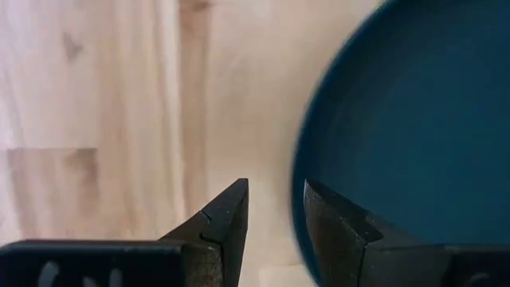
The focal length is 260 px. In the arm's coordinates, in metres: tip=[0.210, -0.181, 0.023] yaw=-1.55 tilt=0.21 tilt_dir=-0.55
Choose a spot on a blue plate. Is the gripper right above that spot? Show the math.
Blue plate: at (404, 143)
Spot straight below the gripper: (265, 165)
Offset right in the picture: about 0.083 m
Offset up in the picture: about 0.013 m
Picture right, in the arm's axes = (cos(yaw), sin(yaw)) = (cos(-1.55), sin(-1.55)) = (0.021, -1.000)
Picture up, in the arm's axes = (-sin(yaw), cos(yaw)) = (1.000, 0.021)
Move = offset right * picture right + offset up * picture up = 0.083 * (0.021, -1.000) + 0.013 * (1.000, 0.021) = (0.015, -0.083) m
Goal = tip + move = (0.210, -0.181) + (0.015, -0.083) = (0.225, -0.264) m
Distance to move = sqrt(0.015^2 + (-0.083)^2) = 0.084 m
Lined up (within 0.02 m)? 0.084 >= 0.02, so no
